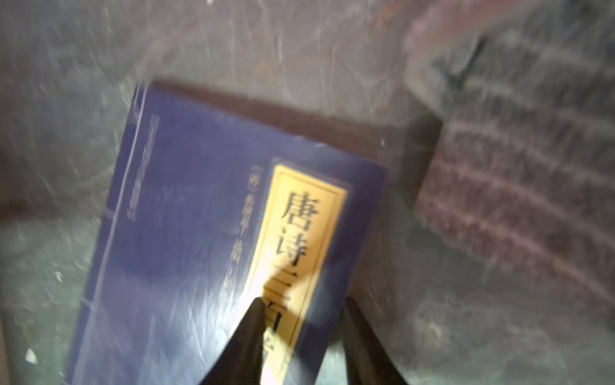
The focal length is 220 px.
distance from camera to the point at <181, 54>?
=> 11.9cm.
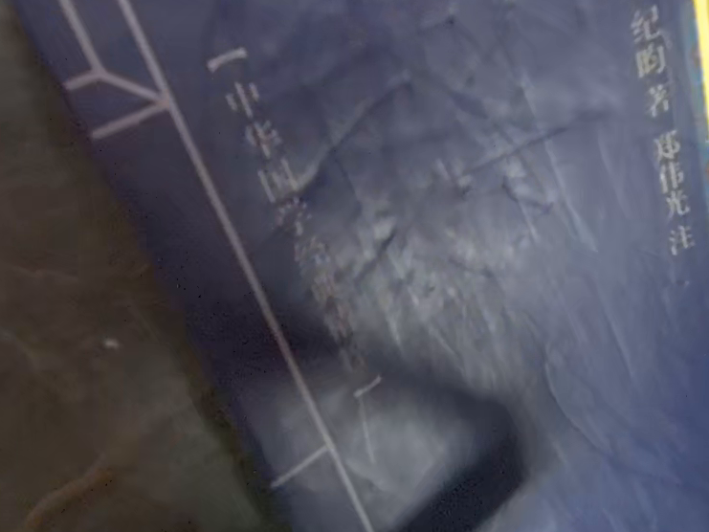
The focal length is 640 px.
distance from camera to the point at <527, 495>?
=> 11.4cm.
